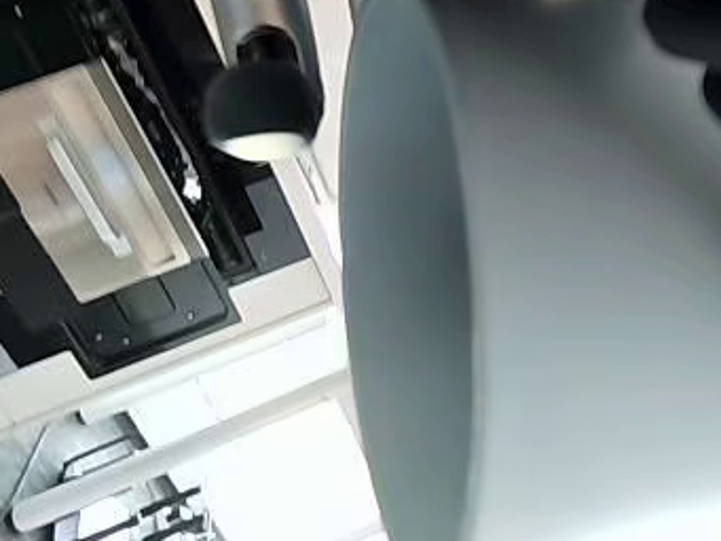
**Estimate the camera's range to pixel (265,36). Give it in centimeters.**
11.8 centimeters

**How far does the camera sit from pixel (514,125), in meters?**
0.076 meters

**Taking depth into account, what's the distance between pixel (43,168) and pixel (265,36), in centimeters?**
93.2 centimeters

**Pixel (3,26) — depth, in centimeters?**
91.8 centimeters

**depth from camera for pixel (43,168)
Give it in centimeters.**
96.2 centimeters

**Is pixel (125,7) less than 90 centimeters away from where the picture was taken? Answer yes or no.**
no

